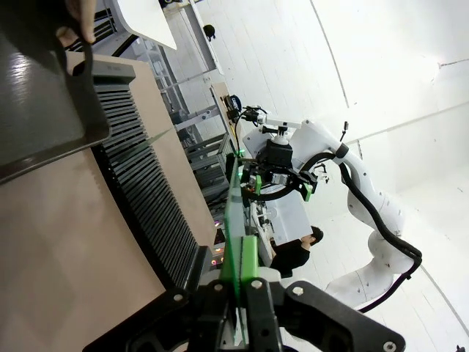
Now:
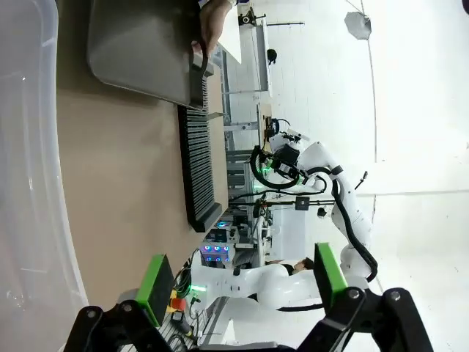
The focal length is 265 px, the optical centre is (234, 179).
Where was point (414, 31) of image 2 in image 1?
out of view
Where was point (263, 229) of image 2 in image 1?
[259, 216]
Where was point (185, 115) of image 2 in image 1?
[107, 159]
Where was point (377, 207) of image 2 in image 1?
[363, 151]
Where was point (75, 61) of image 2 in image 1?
out of view
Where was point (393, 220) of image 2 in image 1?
[382, 159]
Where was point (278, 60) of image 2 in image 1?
[218, 33]
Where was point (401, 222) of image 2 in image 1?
[391, 159]
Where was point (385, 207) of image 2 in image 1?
[371, 148]
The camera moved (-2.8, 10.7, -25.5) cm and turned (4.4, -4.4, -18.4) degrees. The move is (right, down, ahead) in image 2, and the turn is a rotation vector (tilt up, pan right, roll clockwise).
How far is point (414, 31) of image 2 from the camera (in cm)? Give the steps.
Same point in image 1: out of view, so can't triangulate
Estimated depth ~ 318.8 cm
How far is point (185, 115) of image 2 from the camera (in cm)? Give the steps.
Same point in image 1: (107, 159)
Lens distortion: too large to triangulate
Estimated depth ~ 66.5 cm
